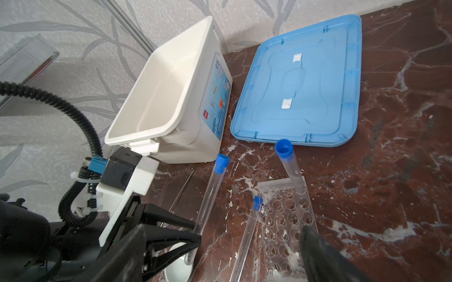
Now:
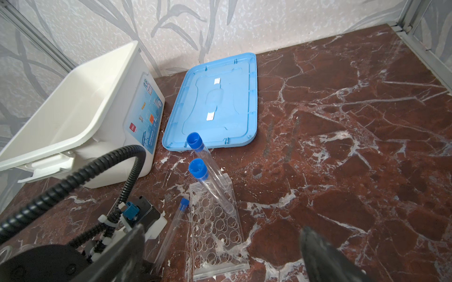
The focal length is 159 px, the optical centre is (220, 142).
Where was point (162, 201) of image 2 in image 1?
[230, 192]
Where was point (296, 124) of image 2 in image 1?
[428, 126]
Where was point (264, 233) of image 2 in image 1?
[357, 266]
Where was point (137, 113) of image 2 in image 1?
[209, 99]
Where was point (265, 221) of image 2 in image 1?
[360, 252]
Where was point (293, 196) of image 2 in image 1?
[411, 232]
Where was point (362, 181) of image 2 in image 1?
out of view
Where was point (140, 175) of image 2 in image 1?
[208, 160]
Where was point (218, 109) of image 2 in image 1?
[297, 95]
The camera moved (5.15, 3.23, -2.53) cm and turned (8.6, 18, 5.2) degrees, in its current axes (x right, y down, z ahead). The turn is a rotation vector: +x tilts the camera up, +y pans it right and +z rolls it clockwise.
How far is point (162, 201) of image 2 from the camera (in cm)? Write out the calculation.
In image 1: (230, 192)
Lens distortion: small
Corrected for the turn = (230, 192) rotated by (-8.6, -18, -5.2) degrees = (184, 223)
Shift in x = 184 - 162 = 22 px
Pixels from centre = 184 - 220 = -36 px
Depth = (focal length × move right - pixels from centre × move ahead) / shift = (159 × 5.15 - (-36) × (-2.53)) / 22 = (818.85 - 91.08) / 22 = 727.77 / 22 = 33.1 cm
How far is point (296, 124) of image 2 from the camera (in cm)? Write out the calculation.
In image 1: (428, 126)
Lens distortion: small
Corrected for the turn = (428, 126) rotated by (-8.6, -18, -5.2) degrees = (328, 139)
Shift in x = 328 - 296 = 32 px
Pixels from centre = 328 - 220 = 108 px
Depth = (focal length × move right - pixels from centre × move ahead) / shift = (159 × 5.15 - 108 × (-2.53)) / 32 = (818.85 - (-273.24)) / 32 = 1092.09 / 32 = 34.1 cm
